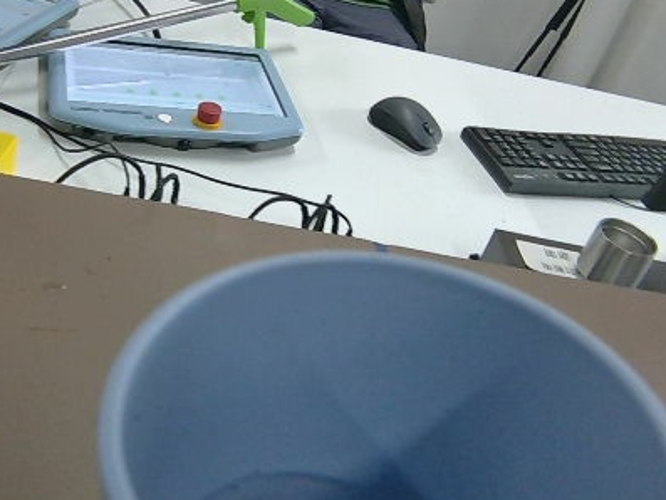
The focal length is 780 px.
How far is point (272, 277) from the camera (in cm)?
19.3
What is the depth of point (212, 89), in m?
0.971
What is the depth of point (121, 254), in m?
0.569
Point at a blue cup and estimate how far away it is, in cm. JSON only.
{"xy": [537, 452], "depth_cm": 18.9}
